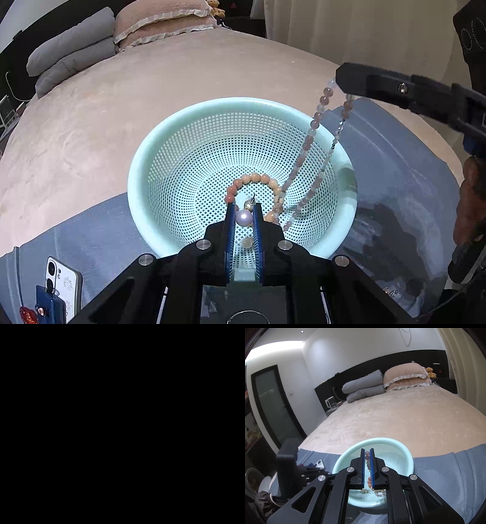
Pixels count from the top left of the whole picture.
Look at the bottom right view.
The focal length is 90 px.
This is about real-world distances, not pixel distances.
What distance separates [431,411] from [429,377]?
2.987 ft

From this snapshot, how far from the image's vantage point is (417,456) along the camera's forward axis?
9.82 inches

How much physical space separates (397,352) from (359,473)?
5.723 feet

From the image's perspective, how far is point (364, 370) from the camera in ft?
4.58

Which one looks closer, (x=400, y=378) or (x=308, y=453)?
(x=308, y=453)

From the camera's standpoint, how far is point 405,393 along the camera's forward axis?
0.87m

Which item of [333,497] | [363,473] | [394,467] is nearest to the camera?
[333,497]

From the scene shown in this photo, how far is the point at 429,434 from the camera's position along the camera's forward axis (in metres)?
0.30

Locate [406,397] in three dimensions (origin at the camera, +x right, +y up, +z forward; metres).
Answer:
(0.364, 0.274, 0.739)

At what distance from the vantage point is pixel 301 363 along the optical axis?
1.43 meters

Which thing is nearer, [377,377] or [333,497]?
[333,497]

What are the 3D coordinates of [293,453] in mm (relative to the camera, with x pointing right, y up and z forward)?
(-87, -30, 85)

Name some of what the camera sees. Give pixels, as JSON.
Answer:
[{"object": "necklace beads", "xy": [366, 457]}]

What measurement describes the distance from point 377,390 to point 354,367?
73.8 cm

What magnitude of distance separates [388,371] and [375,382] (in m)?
0.30

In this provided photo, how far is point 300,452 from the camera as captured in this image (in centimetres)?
55.5

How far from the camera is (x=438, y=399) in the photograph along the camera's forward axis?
507 mm

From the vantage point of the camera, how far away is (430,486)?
0.505 feet
